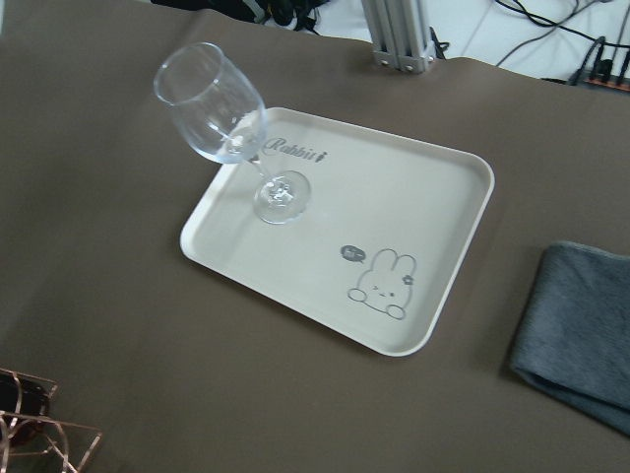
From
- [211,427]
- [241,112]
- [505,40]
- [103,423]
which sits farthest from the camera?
[505,40]

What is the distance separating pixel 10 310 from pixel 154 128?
0.965ft

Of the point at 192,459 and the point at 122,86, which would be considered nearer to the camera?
the point at 192,459

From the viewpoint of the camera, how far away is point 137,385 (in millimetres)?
471

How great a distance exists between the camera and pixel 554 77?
23.20 inches

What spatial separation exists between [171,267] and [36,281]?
195mm

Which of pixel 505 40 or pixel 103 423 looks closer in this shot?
pixel 103 423

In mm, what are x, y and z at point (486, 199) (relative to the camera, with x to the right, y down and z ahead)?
(166, -34, 442)

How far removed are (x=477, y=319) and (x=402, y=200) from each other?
140 millimetres

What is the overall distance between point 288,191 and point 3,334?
1.282ft

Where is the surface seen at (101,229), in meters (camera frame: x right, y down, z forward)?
(-0.271, -0.008, 0.576)

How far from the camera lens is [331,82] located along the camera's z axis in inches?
22.18

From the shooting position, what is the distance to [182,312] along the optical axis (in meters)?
0.49

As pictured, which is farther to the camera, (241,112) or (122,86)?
(122,86)

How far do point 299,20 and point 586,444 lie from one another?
72.0cm

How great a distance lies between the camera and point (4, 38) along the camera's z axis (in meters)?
0.85

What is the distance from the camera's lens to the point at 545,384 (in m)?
0.36

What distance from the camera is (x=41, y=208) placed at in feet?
2.05

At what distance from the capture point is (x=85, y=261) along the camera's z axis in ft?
1.84

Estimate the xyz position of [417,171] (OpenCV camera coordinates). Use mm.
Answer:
(107, -66, 478)

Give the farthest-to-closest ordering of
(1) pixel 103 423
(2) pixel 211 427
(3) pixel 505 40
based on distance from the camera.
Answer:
(3) pixel 505 40 → (1) pixel 103 423 → (2) pixel 211 427

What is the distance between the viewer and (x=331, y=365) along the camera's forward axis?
423mm

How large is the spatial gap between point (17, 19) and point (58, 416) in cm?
77.4
